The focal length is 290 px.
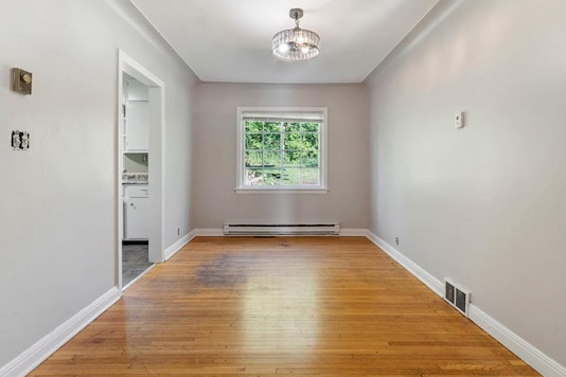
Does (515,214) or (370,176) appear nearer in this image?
(515,214)

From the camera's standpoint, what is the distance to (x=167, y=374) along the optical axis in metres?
1.66

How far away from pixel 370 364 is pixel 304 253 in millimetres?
2299

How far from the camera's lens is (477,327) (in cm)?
211

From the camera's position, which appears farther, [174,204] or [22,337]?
[174,204]

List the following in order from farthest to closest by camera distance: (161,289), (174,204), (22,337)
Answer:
1. (174,204)
2. (161,289)
3. (22,337)

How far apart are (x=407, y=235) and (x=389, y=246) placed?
2.01 feet

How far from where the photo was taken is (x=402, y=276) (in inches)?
123

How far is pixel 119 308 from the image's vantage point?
2.47 m

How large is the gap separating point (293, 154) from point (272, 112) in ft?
2.61

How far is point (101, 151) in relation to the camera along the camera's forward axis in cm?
237

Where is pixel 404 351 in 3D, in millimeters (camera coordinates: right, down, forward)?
(764, 1018, 1854)

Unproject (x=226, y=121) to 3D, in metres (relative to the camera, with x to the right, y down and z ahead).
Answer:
(-0.96, -1.16, 4.96)

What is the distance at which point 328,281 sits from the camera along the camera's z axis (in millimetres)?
3016

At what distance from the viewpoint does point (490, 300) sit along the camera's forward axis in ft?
6.63

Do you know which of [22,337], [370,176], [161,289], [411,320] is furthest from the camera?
[370,176]

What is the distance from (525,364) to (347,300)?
122 centimetres

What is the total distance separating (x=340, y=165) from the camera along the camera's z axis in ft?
16.5

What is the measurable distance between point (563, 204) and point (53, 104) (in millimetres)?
2990

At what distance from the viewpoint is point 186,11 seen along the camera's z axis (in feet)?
8.59

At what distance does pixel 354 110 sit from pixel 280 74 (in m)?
1.45

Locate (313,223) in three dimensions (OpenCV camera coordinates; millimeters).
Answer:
(524, 603, 5034)
